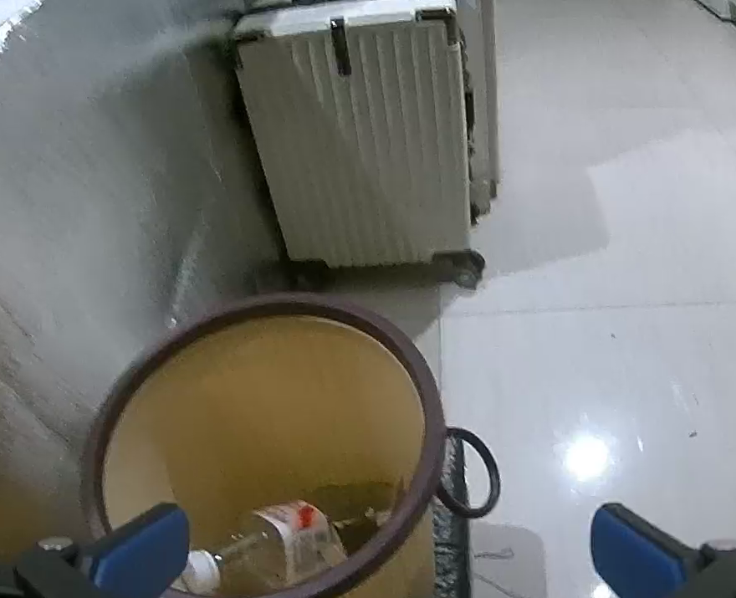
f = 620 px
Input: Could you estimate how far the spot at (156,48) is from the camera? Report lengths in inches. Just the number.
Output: 26.4
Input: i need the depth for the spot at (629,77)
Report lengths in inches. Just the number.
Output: 68.2
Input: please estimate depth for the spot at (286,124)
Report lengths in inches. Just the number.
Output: 38.2
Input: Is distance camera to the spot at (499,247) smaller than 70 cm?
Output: no
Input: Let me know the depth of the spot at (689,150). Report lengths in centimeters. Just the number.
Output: 142.1
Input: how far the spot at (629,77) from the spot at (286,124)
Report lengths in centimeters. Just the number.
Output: 127.3
